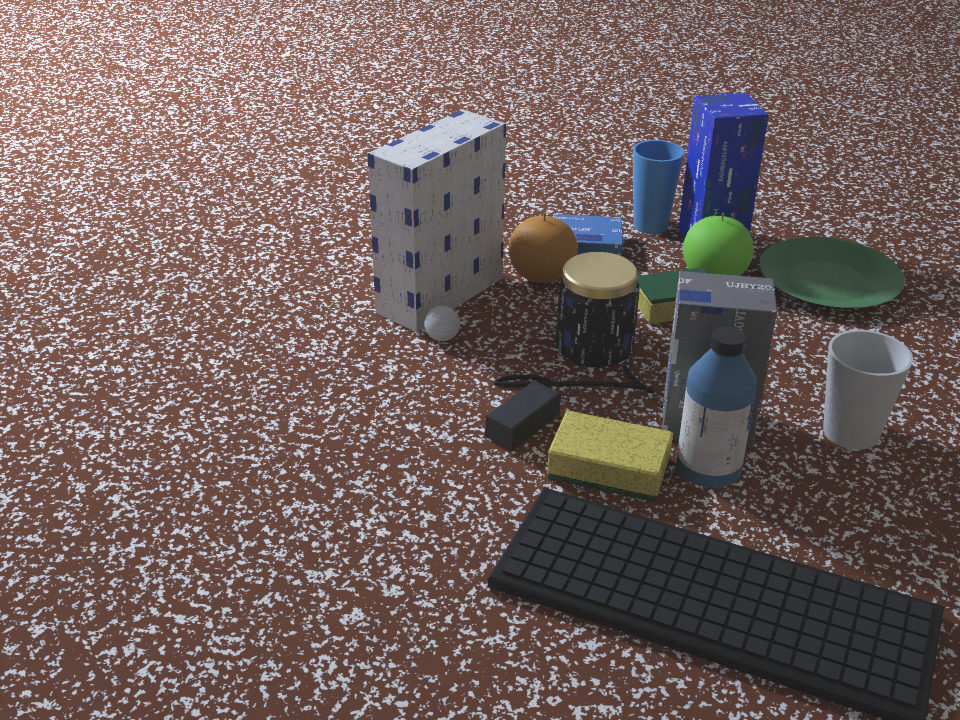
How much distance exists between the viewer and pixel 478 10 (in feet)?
7.459

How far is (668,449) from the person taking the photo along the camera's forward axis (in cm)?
110.1

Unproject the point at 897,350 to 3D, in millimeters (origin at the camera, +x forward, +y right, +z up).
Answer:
(1136, 409, 9)

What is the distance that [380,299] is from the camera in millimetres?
1336

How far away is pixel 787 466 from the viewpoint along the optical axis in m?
1.130

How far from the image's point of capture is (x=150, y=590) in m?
0.987

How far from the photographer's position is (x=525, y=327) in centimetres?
133.2

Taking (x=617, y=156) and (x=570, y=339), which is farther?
(x=617, y=156)

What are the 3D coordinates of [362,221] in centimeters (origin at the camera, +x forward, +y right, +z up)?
(154.2, -15.6, 18.4)

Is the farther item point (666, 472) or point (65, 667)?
point (666, 472)

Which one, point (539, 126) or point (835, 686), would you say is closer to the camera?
point (835, 686)

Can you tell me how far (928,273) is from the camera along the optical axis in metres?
1.441

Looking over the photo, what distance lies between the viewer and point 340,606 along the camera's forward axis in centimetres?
97.4

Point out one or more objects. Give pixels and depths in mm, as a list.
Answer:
- jar (597, 309): 1218 mm
- keyboard (726, 604): 956 mm

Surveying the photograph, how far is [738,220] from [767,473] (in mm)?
435

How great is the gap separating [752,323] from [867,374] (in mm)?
122

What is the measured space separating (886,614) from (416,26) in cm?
156.7

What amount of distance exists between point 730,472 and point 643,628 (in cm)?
21.9
